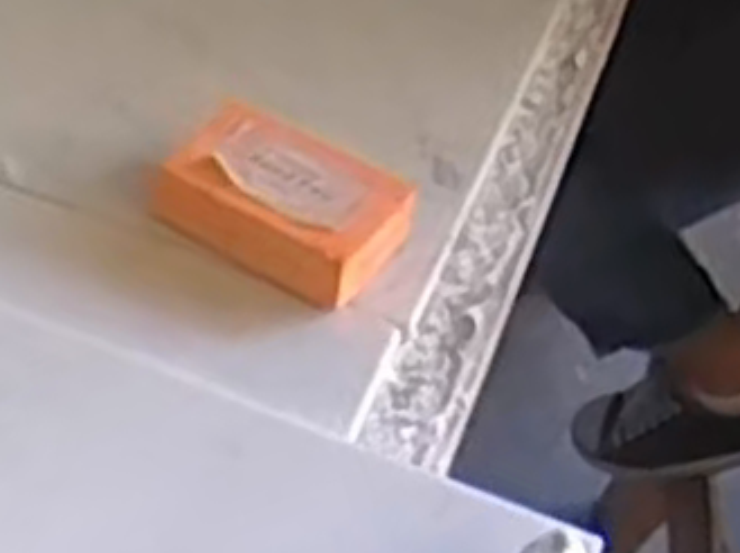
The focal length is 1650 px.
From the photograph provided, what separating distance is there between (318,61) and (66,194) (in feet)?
0.49

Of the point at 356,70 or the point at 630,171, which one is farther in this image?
the point at 630,171

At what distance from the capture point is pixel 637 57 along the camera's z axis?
3.860 feet

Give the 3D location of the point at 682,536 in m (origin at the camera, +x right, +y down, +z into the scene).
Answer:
(0.261, 0.218, 1.407)

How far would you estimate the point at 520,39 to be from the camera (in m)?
0.81

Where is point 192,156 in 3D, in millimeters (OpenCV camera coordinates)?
(-74, -50, 681)

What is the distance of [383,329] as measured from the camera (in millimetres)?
679

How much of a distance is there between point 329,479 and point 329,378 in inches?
2.33

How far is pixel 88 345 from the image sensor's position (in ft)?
2.08

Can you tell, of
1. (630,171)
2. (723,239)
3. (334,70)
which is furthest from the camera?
(723,239)

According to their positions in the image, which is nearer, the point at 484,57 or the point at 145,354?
the point at 145,354

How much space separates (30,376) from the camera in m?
0.62

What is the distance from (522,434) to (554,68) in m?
0.92

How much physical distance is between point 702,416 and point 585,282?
5.62 inches

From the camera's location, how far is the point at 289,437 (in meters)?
0.62

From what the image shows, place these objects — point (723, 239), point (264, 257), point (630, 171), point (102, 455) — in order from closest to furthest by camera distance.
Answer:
point (102, 455), point (264, 257), point (630, 171), point (723, 239)

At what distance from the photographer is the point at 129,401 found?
619 millimetres

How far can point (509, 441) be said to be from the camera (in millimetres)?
1692

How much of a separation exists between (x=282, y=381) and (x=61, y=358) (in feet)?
0.29

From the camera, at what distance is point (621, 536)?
1615 millimetres

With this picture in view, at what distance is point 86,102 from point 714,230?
4.162 feet

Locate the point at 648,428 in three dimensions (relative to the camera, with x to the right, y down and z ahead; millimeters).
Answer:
(226, 124, 1364)

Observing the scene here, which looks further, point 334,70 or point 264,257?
point 334,70
